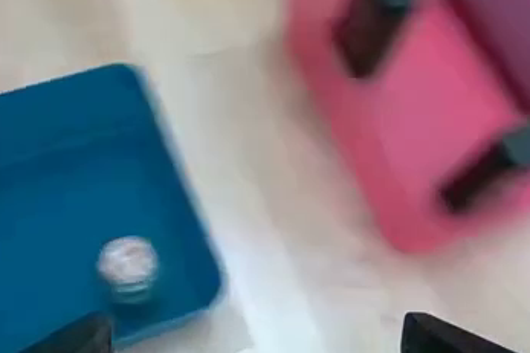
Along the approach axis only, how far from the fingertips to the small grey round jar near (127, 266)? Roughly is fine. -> 18 cm
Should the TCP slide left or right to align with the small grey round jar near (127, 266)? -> left
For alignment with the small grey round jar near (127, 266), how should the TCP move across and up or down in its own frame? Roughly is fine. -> 6 cm to the left; 6 cm down
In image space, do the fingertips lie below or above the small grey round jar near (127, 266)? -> below
